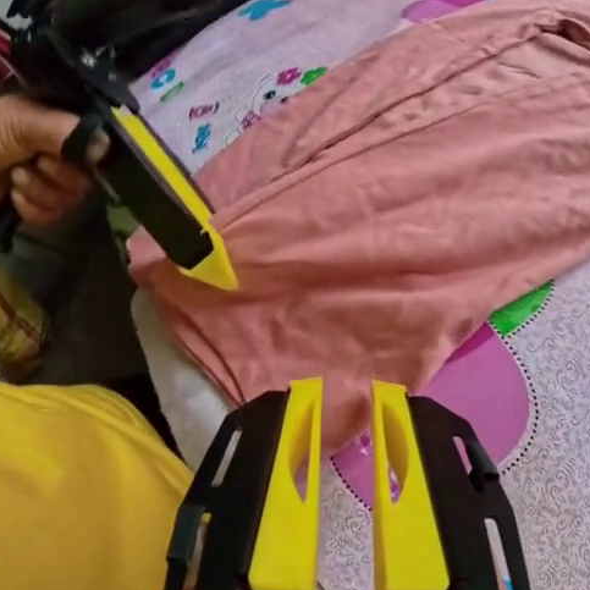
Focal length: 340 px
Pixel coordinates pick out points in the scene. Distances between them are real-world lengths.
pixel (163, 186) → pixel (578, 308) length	208 mm
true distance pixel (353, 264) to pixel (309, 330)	44 mm
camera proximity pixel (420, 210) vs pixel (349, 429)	Pixel (349, 429)
